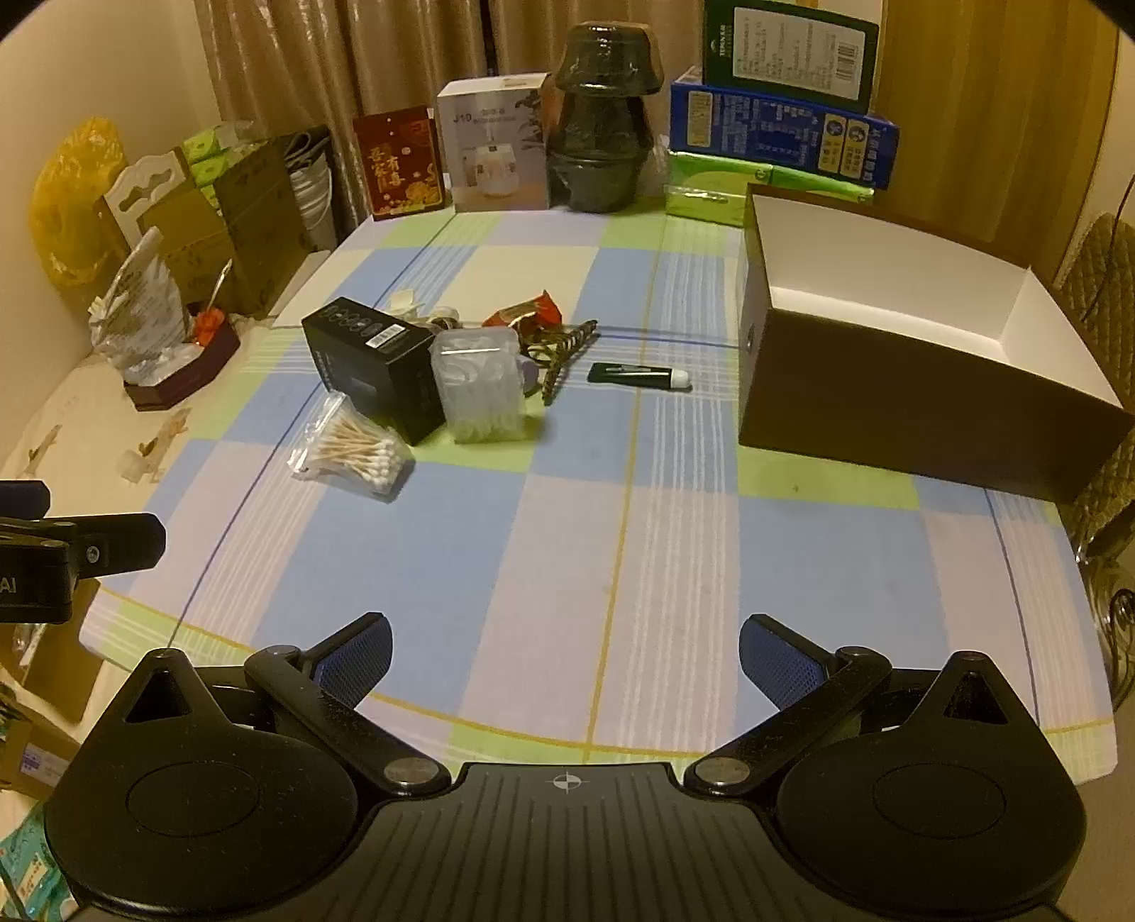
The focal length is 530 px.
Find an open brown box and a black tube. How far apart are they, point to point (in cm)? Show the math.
Open brown box: pixel (916, 341), depth ≈ 26.1 cm
Black tube: pixel (639, 374), depth ≈ 41.0 cm
Gap in the image plane ≈ 15.4 cm
Depth gap = 41.0 - 26.1 = 14.9 cm
Straight-line distance = sqrt(gap in the image plane^2 + depth gap^2) = sqrt(15.4^2 + 14.9^2) = 21.4 cm
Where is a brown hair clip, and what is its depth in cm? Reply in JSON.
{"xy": [565, 352], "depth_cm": 43.1}
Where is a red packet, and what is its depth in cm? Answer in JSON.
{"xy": [529, 313], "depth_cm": 44.7}
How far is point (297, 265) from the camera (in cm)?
126.1
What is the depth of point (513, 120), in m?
0.531
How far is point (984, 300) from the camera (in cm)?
41.3
